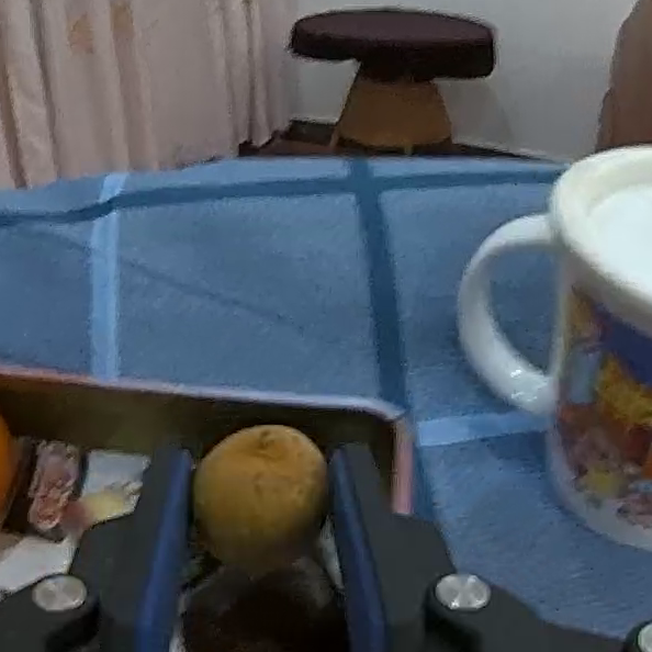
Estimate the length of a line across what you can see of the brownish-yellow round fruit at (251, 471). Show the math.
Real span: about 2.2 cm
Edges: (236, 431), (280, 545)
Span in the image = sqrt((280 - 236)^2 + (545 - 431)^2) = 122 px
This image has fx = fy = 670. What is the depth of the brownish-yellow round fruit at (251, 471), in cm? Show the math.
Depth = focal length * real span / span in the image = 670 * 2.2 / 122 = 12.1 cm
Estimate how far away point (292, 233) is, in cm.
25.6
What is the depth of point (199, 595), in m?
0.147
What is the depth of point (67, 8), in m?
1.486
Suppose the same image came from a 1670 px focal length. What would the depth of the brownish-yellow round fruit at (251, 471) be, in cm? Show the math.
Depth = focal length * real span / span in the image = 1670 * 2.2 / 122 = 30.1 cm
